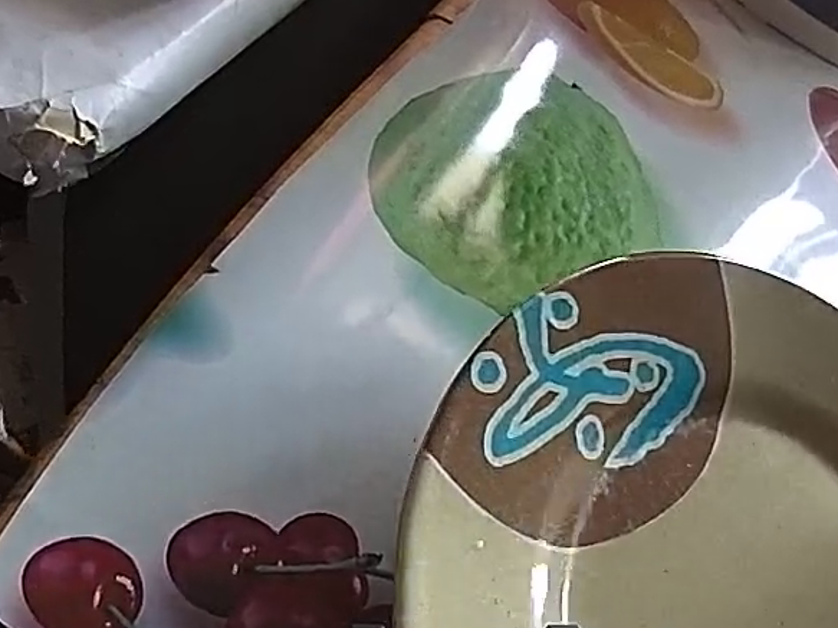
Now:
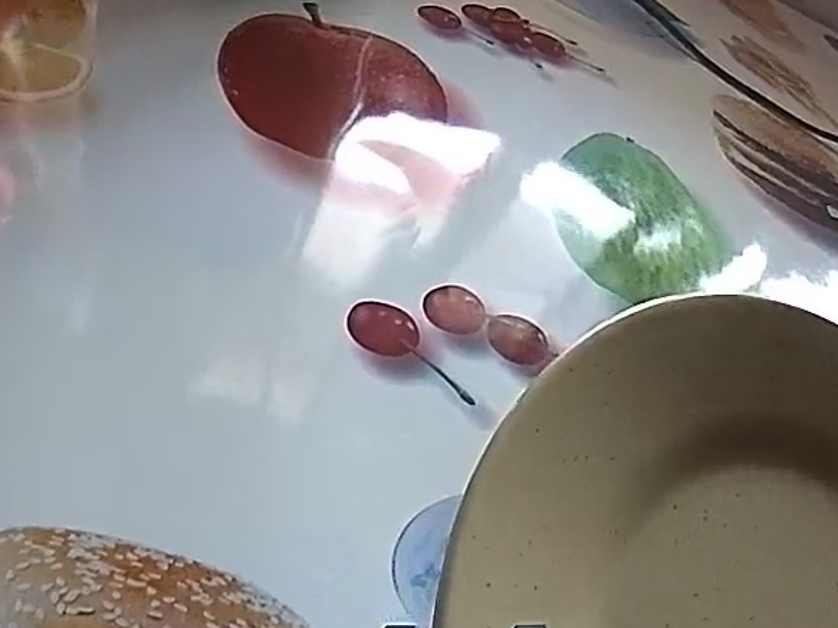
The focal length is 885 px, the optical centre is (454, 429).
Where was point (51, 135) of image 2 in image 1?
[713, 143]
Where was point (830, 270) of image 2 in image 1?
out of view
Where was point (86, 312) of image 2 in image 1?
hidden
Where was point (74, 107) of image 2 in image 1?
[722, 122]
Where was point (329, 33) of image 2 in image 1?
out of view
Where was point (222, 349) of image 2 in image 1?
out of view
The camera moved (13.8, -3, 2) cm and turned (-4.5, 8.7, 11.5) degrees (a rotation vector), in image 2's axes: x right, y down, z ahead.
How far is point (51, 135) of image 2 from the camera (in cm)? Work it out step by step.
In image 1: (713, 143)
Lens distortion: too large to triangulate
Estimated depth ≈ 23.0 cm
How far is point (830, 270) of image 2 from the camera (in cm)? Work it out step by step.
In image 1: out of view, so can't triangulate
Estimated depth ≈ 35.3 cm
